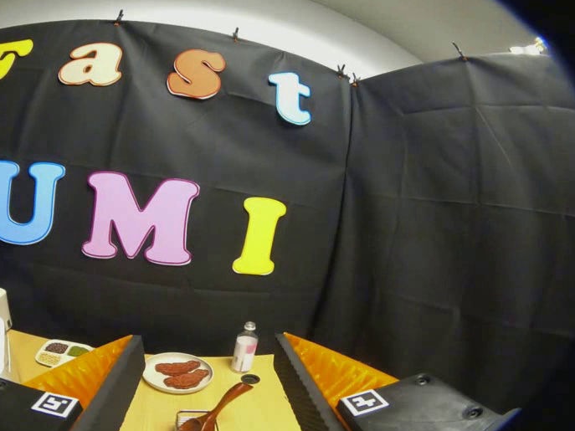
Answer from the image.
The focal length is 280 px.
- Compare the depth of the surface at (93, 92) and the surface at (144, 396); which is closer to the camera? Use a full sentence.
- In this photo, of the surface at (93, 92) and the surface at (144, 396), the one closer to the camera is the surface at (144, 396).
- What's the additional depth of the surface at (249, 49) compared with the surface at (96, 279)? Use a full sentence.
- The depth offset of the surface at (249, 49) relative to the surface at (96, 279) is 30.4 centimetres.
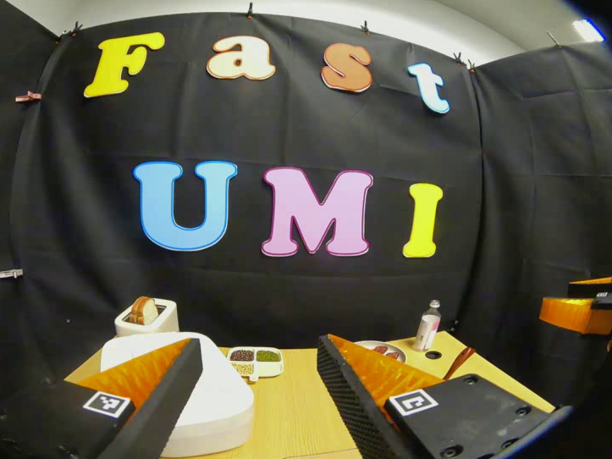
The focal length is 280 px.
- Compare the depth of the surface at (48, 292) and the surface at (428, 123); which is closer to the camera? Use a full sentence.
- In this photo, of the surface at (48, 292) and the surface at (428, 123), the one closer to the camera is the surface at (48, 292).
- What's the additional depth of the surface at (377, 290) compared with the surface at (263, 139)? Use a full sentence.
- The depth offset of the surface at (377, 290) relative to the surface at (263, 139) is 11.8 centimetres.
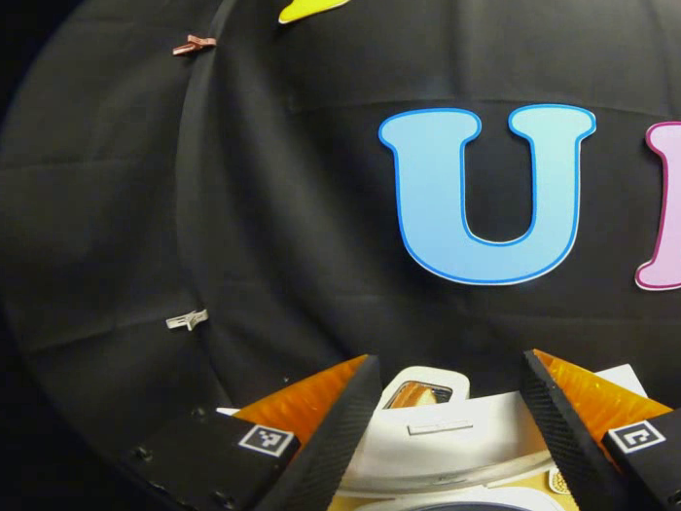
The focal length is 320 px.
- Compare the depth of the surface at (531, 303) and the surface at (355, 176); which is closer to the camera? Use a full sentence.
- In this photo, of the surface at (531, 303) and the surface at (355, 176), the one closer to the camera is the surface at (531, 303).
